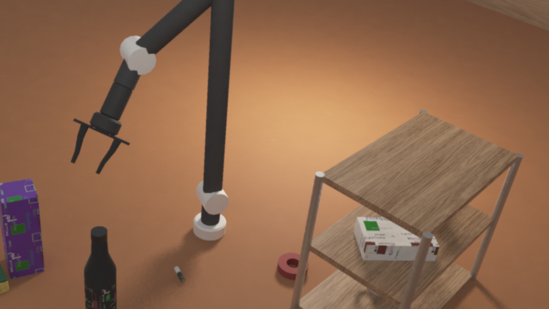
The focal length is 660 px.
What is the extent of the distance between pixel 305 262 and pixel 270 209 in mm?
376

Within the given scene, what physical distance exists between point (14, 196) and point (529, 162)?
1516 millimetres

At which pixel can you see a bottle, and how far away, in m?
(100,273), 1.235 m

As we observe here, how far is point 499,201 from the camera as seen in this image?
57.11 inches

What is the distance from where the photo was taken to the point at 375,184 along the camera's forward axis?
4.047ft

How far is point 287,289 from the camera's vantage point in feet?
4.838

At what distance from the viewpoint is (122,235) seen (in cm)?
155.7

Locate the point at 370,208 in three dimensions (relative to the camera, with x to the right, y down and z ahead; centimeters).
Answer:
(17.2, 9.6, 118.8)

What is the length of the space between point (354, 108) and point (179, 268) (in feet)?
3.252

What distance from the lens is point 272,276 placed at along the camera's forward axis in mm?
1502

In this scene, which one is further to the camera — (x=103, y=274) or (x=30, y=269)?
(x=30, y=269)

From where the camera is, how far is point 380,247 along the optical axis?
50.92 inches

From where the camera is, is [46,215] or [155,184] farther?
[155,184]

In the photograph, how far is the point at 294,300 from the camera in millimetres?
1406

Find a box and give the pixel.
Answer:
(388, 241)

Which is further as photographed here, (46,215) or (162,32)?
(46,215)

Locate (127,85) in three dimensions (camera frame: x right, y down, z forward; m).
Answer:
(-0.299, -0.140, 1.350)

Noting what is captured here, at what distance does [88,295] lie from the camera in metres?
1.266

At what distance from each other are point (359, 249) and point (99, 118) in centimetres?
58.7
